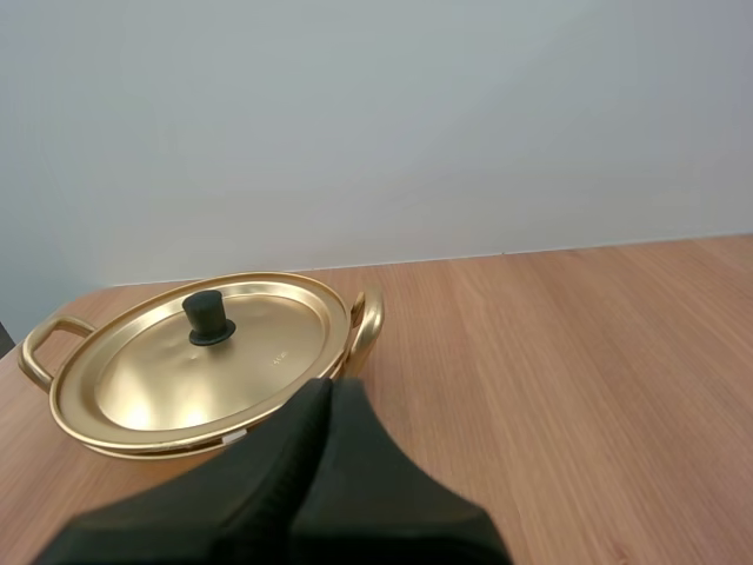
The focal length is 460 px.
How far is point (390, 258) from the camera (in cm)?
50.0
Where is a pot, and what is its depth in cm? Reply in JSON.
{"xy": [68, 406], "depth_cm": 22.8}
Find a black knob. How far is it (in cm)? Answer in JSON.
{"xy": [210, 318], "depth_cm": 25.7}
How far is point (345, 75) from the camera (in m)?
0.406
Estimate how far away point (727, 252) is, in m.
0.460
